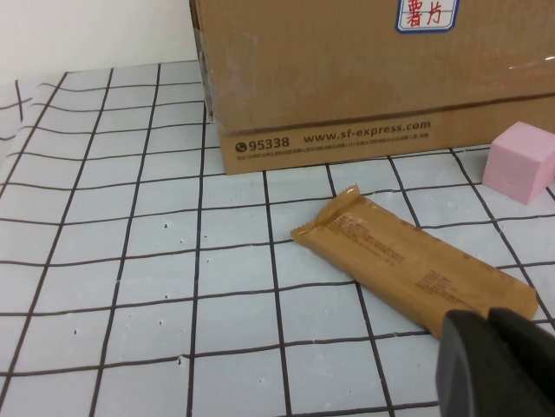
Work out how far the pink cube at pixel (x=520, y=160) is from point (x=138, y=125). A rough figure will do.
31 centimeters
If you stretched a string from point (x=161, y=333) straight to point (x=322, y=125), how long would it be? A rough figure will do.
18 centimeters
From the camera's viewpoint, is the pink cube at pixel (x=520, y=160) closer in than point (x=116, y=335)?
no
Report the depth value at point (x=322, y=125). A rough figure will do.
38 centimeters
